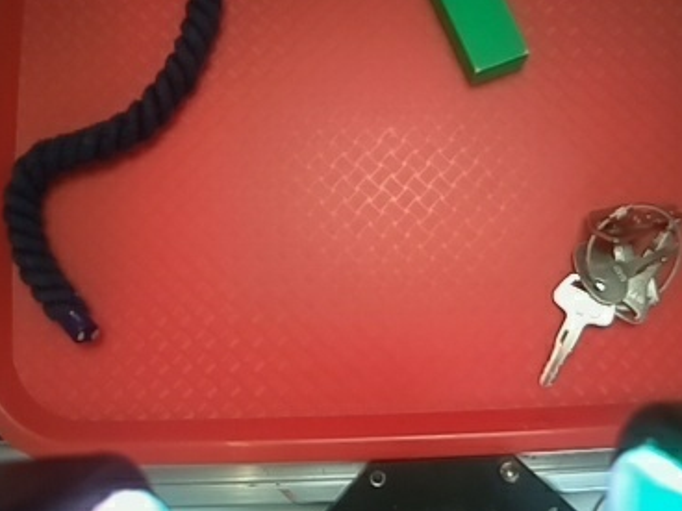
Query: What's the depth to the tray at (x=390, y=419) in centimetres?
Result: It's roughly 27.0 centimeters from the lens.
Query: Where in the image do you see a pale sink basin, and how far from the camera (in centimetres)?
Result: I can't tell, because I don't see any pale sink basin.
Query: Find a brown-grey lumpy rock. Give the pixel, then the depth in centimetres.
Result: There isn't a brown-grey lumpy rock in this view.
